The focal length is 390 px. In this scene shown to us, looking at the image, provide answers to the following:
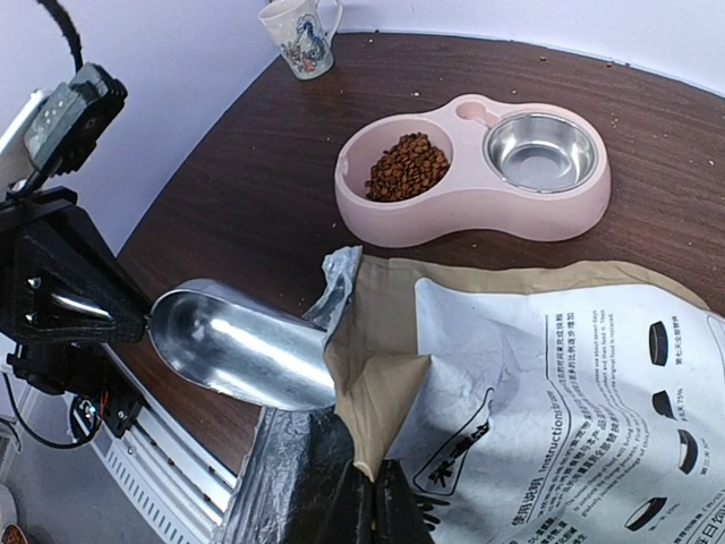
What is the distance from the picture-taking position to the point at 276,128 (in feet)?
1.86

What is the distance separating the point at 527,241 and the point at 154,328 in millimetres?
328

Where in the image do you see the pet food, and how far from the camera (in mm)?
[408, 167], 411 mm

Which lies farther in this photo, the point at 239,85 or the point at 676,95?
the point at 239,85

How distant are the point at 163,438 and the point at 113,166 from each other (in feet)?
1.48

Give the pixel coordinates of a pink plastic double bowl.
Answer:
(453,215)

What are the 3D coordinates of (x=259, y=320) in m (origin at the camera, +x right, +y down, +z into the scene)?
(-0.054, 0.025, 0.185)

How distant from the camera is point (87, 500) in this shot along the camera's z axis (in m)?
0.36

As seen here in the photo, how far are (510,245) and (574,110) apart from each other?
22.7 centimetres

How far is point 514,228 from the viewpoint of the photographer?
35.8cm

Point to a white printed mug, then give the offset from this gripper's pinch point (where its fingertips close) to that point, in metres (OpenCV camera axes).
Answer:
[300, 33], offset (-0.109, -0.430, 0.434)

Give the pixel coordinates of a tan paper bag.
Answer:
[531,385]

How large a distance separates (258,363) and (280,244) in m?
0.27

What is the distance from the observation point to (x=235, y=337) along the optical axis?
0.20m

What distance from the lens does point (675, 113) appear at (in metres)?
0.37

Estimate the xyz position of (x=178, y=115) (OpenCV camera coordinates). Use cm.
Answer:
(-34.9, -28.4, 61.0)

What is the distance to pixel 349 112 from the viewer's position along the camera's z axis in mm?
532

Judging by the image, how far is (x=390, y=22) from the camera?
0.62 m

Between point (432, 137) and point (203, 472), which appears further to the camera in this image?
point (432, 137)

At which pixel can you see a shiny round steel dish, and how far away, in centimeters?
(542, 151), 38.3 centimeters

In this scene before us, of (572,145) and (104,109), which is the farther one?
(572,145)

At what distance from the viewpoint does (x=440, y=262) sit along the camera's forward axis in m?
0.38

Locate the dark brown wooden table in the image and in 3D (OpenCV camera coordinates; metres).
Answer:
(249, 170), at (-0.174, -0.146, 0.537)
